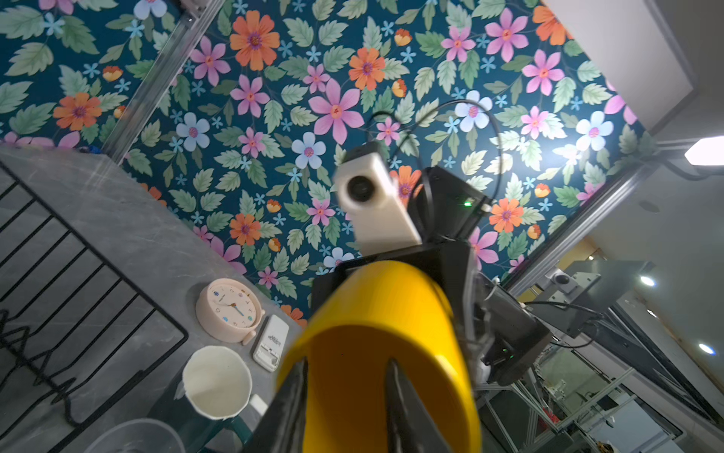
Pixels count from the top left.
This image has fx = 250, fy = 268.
**Swinging the camera right or left: which one points it more away from the white alarm clock?**
right

**Which side of the white alarm clock do I nudge, left or right, so it ends up farther from the middle of the image?**
right

